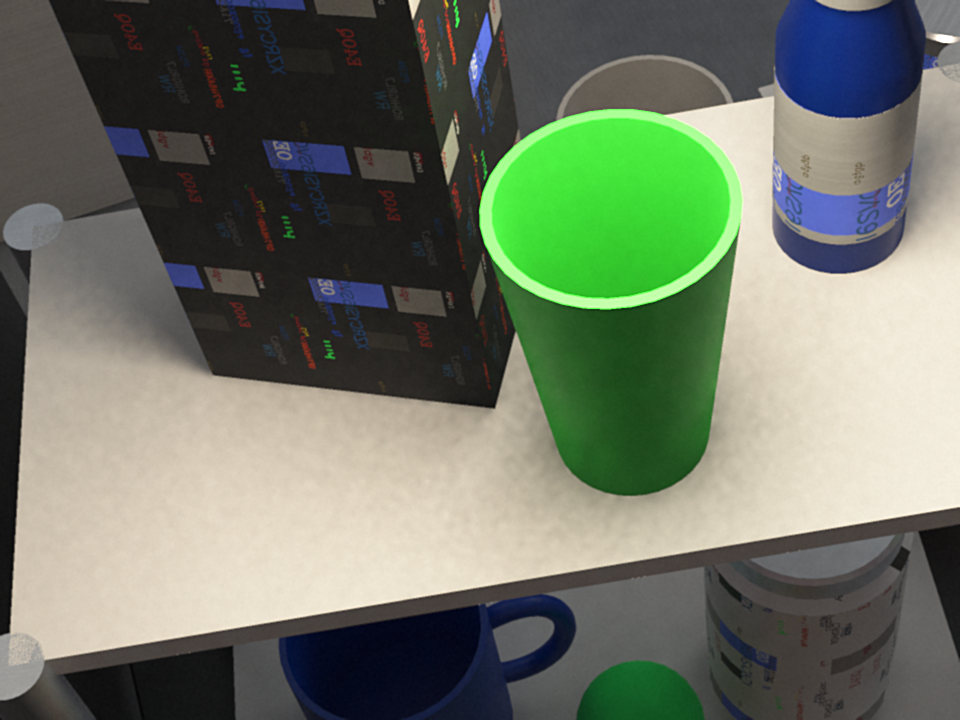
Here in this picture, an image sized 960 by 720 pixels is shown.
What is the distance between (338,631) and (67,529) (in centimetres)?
26.4

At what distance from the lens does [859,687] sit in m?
0.708

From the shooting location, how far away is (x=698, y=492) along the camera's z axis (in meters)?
0.500

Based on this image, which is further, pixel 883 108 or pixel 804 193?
pixel 804 193

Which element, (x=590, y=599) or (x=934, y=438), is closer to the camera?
(x=934, y=438)

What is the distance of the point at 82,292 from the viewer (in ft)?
1.893

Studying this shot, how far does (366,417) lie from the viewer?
53.1cm

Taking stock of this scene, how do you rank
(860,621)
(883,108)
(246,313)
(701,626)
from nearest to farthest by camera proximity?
1. (883,108)
2. (246,313)
3. (860,621)
4. (701,626)

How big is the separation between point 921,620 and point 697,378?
37.2 cm

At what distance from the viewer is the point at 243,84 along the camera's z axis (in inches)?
16.85

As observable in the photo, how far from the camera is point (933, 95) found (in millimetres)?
581

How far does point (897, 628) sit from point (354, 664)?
25.3cm

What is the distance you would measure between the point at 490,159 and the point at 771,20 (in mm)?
1921

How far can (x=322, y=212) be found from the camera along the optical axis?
464 mm

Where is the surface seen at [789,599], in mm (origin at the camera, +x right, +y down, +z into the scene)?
(119, 92, 647)

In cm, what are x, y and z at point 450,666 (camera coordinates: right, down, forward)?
(-1.4, 14.4, 79.2)

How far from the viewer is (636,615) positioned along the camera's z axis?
800 millimetres
